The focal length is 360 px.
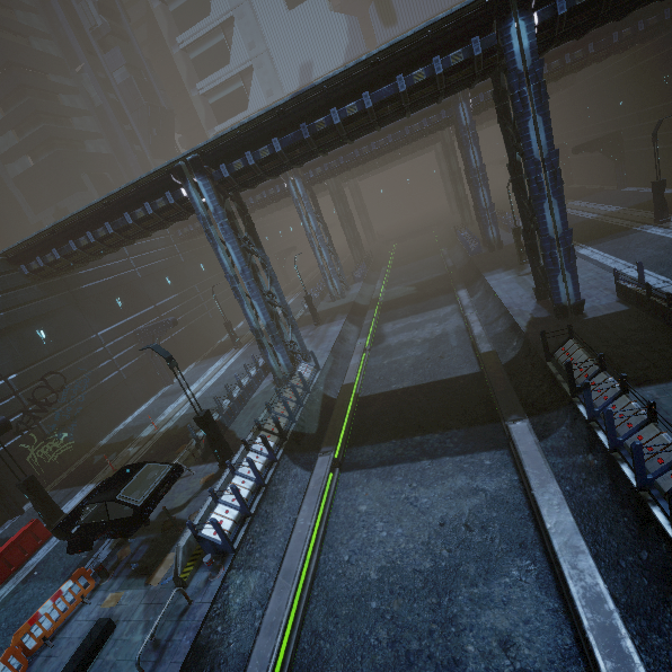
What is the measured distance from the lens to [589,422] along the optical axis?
10039 mm

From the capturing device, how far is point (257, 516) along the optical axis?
11.6 m

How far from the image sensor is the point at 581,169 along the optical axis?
4073 centimetres

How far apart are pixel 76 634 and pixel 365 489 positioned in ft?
29.1

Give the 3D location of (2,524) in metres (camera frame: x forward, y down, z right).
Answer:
(16.99, 8.93, -15.82)

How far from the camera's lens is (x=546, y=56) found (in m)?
23.4

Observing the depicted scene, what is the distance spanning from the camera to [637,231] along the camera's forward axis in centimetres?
2172

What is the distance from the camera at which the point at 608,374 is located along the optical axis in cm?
1042

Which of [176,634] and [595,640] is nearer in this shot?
[595,640]

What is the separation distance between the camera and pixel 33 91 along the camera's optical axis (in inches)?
1601

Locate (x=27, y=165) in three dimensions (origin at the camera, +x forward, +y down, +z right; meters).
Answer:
(42.81, -20.98, -37.84)

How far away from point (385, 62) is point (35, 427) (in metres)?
24.1

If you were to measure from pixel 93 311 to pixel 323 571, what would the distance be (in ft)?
75.2

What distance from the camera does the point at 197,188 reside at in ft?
58.2

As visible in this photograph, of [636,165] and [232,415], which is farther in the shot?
[636,165]

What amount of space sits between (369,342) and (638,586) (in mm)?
17428

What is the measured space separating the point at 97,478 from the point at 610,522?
20546 millimetres

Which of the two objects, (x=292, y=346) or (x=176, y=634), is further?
(x=292, y=346)

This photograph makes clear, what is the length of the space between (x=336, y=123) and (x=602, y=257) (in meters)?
16.3

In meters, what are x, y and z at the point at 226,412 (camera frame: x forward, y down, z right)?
(17.80, 3.73, -5.45)

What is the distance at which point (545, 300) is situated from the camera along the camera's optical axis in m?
17.8

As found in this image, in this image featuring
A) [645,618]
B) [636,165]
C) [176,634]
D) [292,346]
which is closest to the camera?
[645,618]

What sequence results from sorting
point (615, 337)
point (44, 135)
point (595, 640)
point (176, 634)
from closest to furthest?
point (595, 640) → point (176, 634) → point (615, 337) → point (44, 135)
